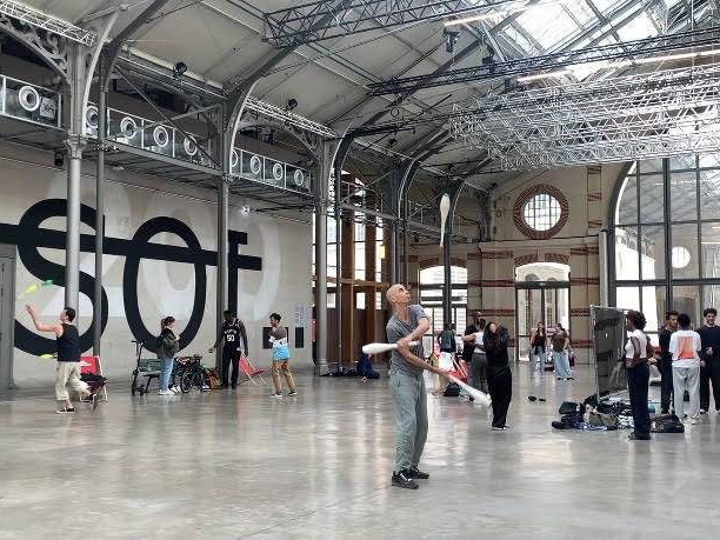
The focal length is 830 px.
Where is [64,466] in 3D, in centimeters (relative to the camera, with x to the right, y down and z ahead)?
(-265, 176, 739)

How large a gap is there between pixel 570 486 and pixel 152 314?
611 inches

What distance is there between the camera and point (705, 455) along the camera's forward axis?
842cm

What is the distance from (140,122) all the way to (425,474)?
1427 cm

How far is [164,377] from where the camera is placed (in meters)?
15.1

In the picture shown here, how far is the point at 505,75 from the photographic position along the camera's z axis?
795 inches

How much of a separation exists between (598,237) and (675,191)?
321 cm

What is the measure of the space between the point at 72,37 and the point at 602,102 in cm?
1385

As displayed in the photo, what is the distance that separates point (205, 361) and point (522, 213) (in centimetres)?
1687

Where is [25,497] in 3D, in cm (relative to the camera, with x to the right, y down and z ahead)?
(-246, 167, 606)

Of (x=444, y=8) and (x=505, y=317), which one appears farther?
(x=505, y=317)

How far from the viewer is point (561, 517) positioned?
18.3 feet

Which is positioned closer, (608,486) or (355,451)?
(608,486)

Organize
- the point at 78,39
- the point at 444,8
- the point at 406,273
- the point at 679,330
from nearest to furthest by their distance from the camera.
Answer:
the point at 679,330 → the point at 78,39 → the point at 444,8 → the point at 406,273

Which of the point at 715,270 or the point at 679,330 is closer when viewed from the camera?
the point at 679,330

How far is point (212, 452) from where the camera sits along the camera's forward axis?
836cm

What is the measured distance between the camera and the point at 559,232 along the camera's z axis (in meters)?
33.2

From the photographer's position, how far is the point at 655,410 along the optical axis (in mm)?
12652

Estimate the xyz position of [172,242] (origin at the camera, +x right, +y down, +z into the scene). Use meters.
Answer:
(-4.83, -0.70, 21.31)

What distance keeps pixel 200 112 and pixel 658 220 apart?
19.5 metres

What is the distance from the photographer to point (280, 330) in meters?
15.1

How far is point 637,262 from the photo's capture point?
105 feet

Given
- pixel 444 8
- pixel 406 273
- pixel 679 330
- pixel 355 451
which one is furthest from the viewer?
pixel 406 273
